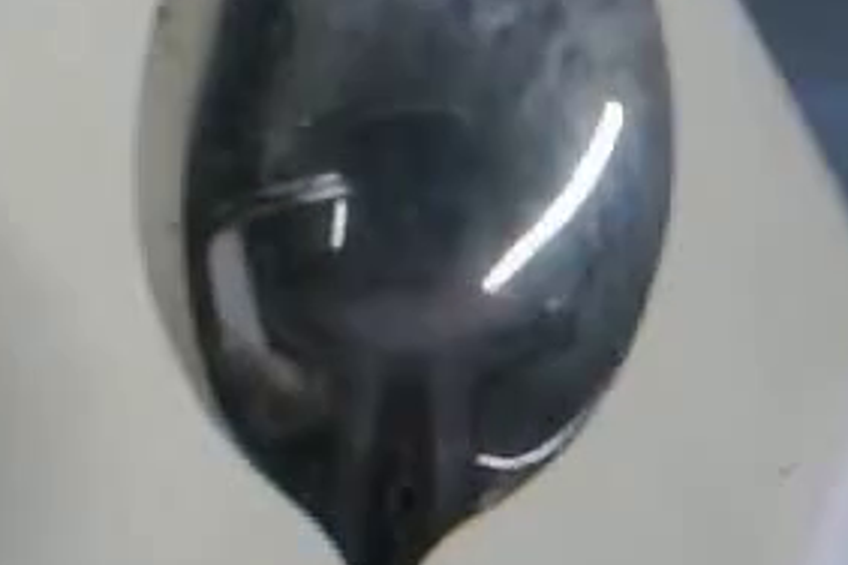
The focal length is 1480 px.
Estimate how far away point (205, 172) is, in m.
0.112
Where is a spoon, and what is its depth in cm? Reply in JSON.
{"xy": [410, 112], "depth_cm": 11.0}
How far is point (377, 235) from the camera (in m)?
0.110
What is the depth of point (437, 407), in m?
0.112
